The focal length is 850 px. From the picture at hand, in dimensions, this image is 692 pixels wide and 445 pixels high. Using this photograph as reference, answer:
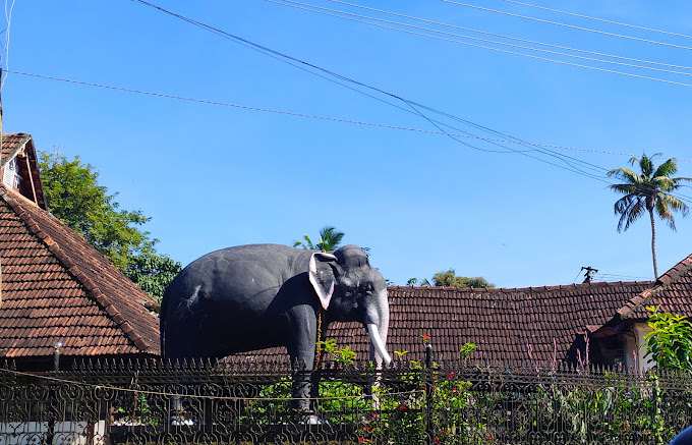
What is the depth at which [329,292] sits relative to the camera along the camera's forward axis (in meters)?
9.89

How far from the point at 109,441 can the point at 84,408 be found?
1.47 feet

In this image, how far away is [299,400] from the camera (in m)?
8.94

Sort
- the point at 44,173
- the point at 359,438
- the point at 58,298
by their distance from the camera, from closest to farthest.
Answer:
the point at 359,438 → the point at 58,298 → the point at 44,173

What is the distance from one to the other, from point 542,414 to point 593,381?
74cm

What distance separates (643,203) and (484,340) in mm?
23297

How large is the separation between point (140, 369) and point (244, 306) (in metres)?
1.33

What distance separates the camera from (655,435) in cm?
945

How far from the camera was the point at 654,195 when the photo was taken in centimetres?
3947

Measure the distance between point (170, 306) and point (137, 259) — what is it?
19095 millimetres

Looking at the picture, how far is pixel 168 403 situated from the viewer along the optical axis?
9.23 metres

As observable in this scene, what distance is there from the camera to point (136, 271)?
93.4 ft

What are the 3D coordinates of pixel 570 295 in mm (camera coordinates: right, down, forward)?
(5583, 1823, 21266)

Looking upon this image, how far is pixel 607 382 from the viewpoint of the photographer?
9.43 metres

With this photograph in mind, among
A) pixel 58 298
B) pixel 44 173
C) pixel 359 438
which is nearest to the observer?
pixel 359 438

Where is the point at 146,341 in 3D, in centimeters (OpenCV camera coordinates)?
(-321, 191, 1374)

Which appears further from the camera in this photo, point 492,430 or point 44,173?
point 44,173

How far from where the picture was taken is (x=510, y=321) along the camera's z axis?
2031 centimetres

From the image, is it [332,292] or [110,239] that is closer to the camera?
[332,292]

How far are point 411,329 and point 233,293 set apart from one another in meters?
10.5

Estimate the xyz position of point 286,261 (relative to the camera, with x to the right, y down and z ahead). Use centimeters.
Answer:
(-70, 46, 1009)

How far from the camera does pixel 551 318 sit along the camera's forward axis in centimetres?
2052

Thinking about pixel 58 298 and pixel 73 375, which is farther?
pixel 58 298
